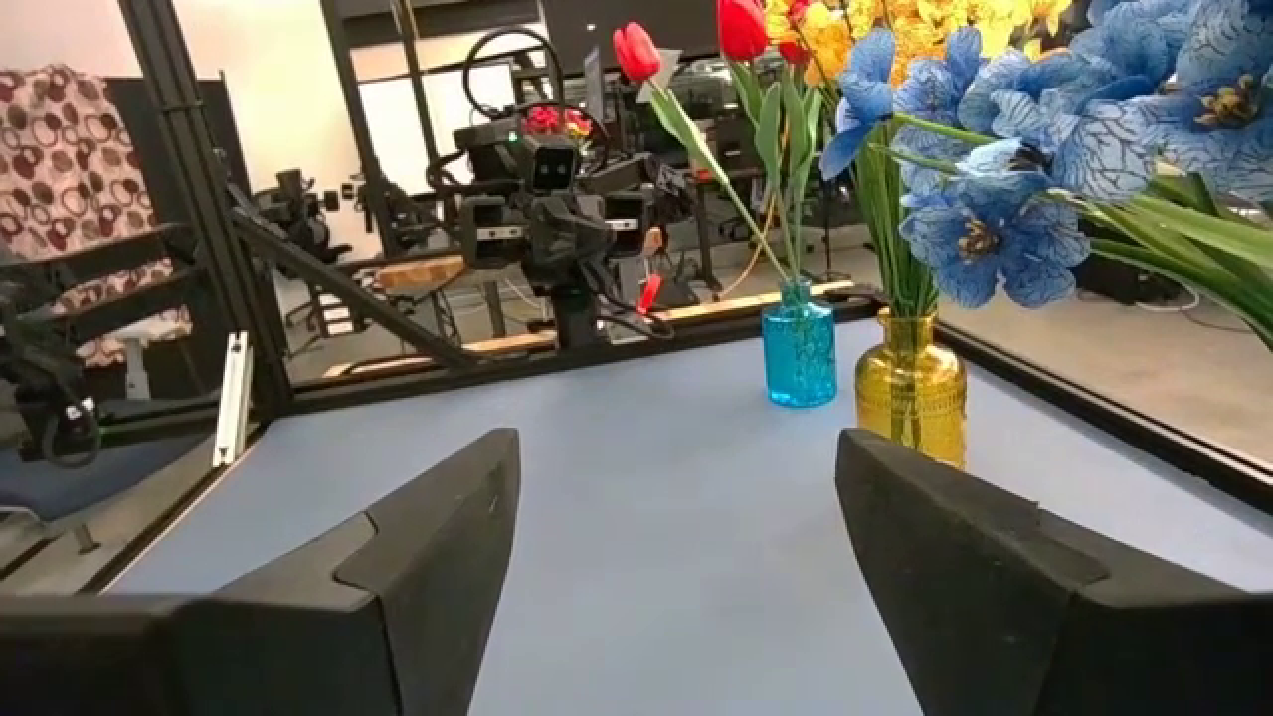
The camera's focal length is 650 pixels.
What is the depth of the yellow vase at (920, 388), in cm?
36.4
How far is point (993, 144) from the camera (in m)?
0.167
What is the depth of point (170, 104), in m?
0.647
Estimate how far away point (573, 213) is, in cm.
58.8
